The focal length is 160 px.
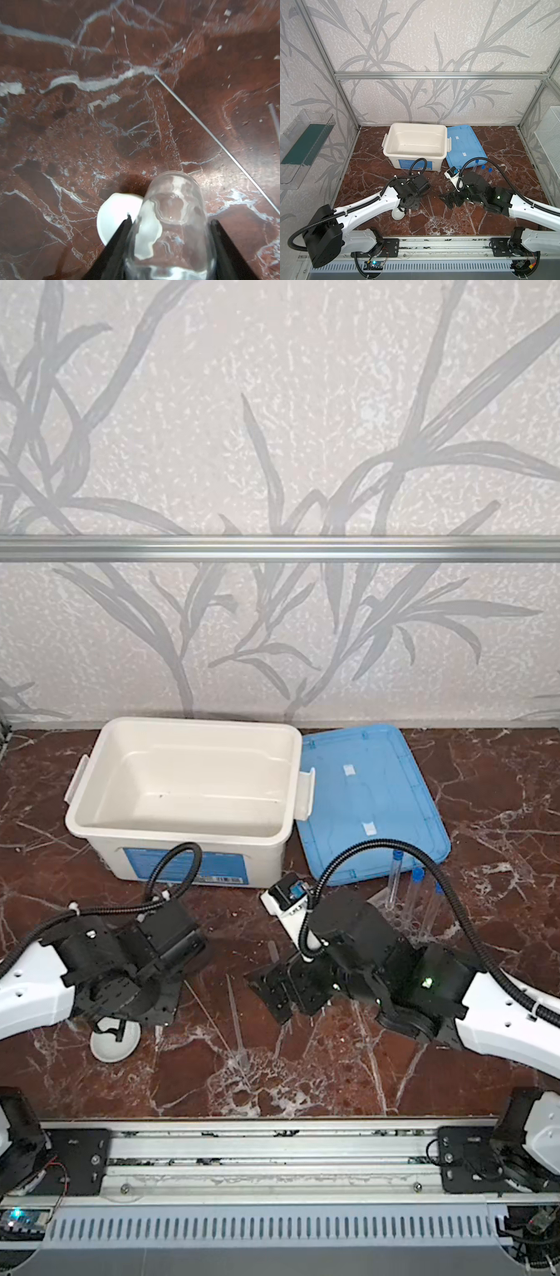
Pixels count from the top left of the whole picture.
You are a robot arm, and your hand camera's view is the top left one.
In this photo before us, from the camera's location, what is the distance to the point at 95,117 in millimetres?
174

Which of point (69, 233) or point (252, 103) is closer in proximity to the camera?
point (252, 103)

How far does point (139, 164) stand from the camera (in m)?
0.169

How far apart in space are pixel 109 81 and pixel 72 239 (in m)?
0.183

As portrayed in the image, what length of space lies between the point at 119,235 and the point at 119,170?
9.6cm

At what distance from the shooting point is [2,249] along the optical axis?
252 mm

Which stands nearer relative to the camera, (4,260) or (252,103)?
(252,103)

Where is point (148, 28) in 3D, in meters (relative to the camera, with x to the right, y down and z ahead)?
(0.009, -0.094, 0.142)

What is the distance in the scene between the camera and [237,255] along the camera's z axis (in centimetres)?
6.1

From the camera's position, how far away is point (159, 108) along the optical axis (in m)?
0.152

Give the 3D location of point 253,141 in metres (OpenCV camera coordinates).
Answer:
(0.106, 0.001, 0.130)

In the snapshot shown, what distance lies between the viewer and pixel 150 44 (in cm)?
14.4

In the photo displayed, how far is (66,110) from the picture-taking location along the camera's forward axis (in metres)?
0.183

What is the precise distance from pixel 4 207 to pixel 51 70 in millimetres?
173

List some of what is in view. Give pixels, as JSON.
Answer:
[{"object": "small clear jar", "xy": [176, 193]}]

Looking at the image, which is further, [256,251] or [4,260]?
[4,260]

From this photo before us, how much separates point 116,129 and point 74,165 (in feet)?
0.211

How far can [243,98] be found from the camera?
126 millimetres
